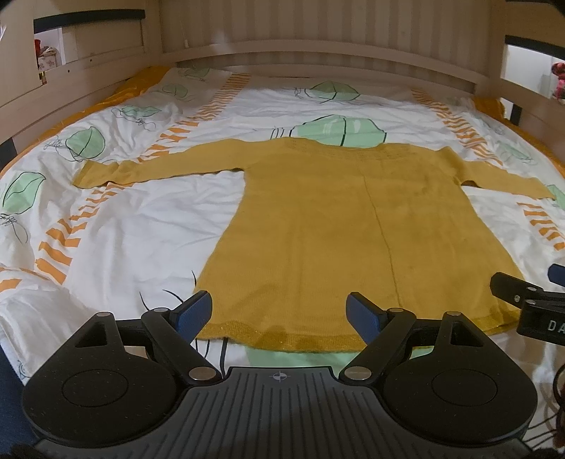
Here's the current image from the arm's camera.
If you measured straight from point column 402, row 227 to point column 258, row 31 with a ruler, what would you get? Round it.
132 centimeters
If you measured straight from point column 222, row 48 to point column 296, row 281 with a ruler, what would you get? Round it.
137 centimeters
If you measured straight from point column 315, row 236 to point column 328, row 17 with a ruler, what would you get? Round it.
131 centimeters
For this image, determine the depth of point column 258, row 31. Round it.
106 centimeters
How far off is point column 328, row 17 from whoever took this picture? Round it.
98 centimeters
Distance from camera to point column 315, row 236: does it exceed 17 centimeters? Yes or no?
yes
